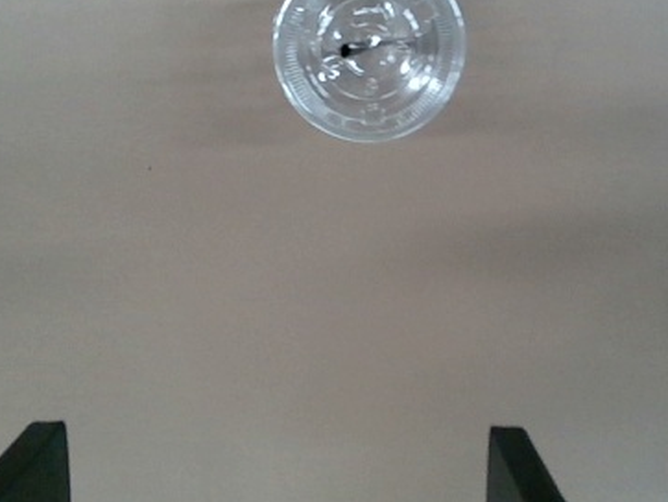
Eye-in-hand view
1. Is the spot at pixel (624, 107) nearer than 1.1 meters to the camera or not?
yes
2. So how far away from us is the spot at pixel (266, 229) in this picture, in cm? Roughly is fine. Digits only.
55
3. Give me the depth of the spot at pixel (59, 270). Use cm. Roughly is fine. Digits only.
55
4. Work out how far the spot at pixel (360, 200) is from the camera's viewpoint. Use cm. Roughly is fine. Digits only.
54
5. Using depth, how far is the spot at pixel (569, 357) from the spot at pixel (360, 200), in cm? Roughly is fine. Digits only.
22
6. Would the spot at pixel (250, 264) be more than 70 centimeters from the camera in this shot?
no
